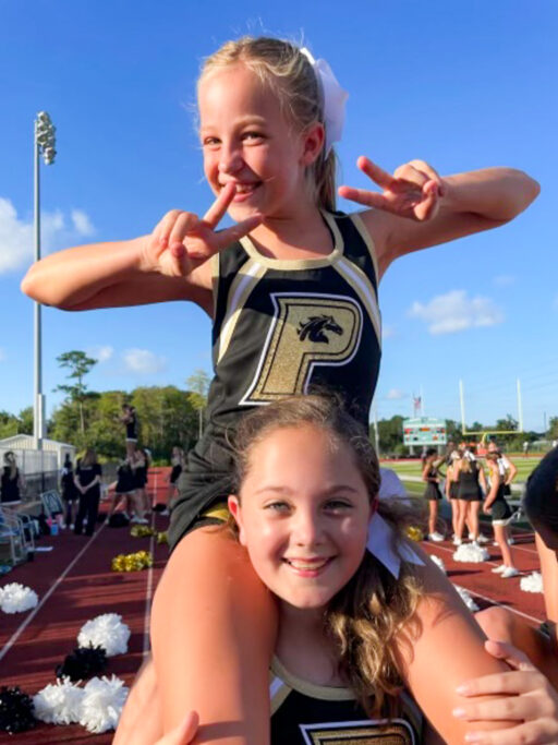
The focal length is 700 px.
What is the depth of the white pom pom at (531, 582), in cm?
941.4
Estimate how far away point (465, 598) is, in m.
7.88
